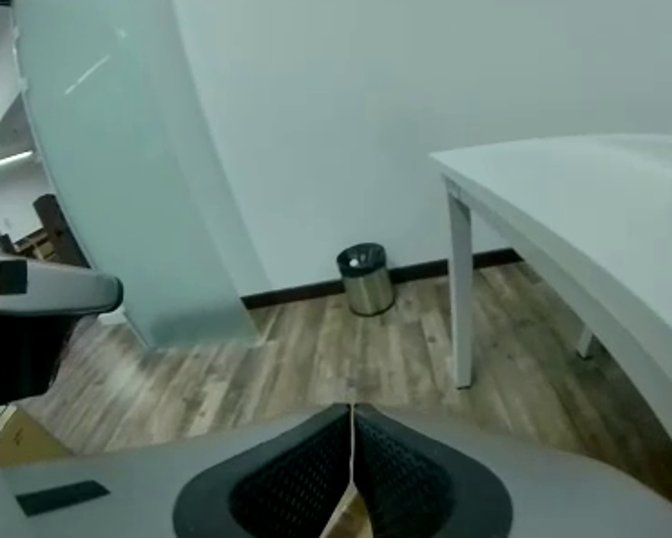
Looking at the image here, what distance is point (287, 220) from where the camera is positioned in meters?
1.398

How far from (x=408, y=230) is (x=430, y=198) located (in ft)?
0.653

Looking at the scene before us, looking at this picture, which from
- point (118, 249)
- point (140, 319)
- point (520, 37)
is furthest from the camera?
point (140, 319)

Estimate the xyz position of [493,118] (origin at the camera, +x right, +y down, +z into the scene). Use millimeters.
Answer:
(705, -689, 1038)

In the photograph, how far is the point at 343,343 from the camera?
1.220 metres

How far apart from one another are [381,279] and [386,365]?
1.308ft

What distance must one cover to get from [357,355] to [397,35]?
137.9 cm

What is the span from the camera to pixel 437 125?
1094 millimetres

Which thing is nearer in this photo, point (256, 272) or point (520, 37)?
point (520, 37)

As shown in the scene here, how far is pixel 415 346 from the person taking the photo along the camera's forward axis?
107.9cm

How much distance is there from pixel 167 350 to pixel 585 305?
6.234ft

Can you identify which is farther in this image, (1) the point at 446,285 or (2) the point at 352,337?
(1) the point at 446,285

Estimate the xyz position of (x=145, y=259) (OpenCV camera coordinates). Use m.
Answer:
(-0.970, -0.046, 1.266)

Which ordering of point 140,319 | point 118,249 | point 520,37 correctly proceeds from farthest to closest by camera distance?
point 140,319
point 118,249
point 520,37

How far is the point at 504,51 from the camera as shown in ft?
2.903

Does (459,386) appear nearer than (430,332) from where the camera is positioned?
Yes

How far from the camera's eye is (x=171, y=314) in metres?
1.421

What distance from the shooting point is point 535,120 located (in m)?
1.004

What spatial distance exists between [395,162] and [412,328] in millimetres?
766

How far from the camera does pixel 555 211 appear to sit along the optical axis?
202 millimetres

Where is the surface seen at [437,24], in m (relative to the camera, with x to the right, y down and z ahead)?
(0.408, -1.037, 0.882)

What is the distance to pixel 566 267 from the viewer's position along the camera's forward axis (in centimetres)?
16.4

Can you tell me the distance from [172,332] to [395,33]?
190.0 cm
